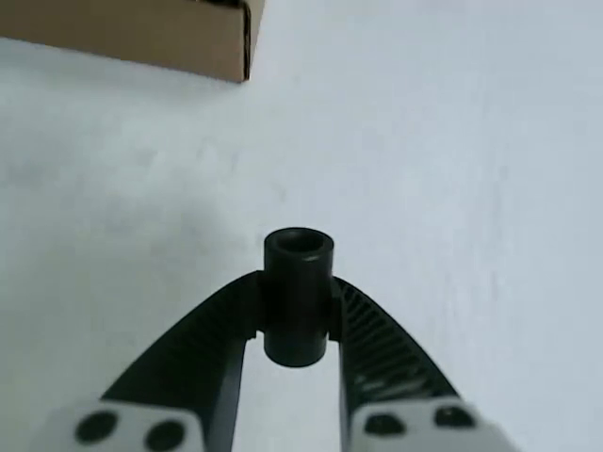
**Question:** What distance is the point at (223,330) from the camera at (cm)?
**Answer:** Depth: 10.5 cm.

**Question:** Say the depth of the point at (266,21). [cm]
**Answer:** Roughly 25.1 cm.

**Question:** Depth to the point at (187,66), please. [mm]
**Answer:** 223 mm.

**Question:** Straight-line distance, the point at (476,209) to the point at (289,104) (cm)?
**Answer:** Estimated: 11.7 cm.

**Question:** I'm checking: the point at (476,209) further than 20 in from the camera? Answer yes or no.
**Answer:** no

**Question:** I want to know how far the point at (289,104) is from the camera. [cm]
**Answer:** 23.6 cm.

